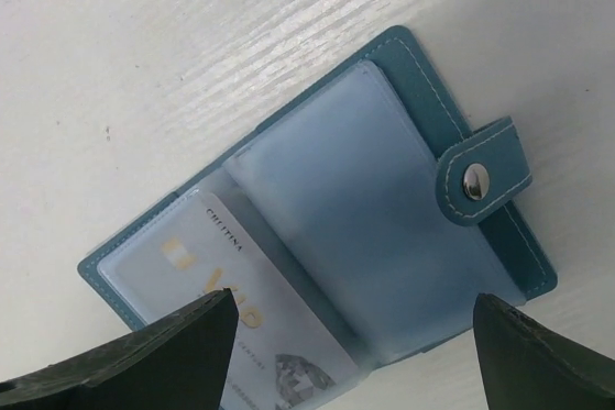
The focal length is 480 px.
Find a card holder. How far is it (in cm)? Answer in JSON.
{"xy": [336, 187], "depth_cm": 15.5}
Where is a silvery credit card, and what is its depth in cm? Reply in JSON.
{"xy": [194, 255], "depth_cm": 17.1}
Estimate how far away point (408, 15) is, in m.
0.143
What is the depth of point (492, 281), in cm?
16.2
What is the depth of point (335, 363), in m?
0.180
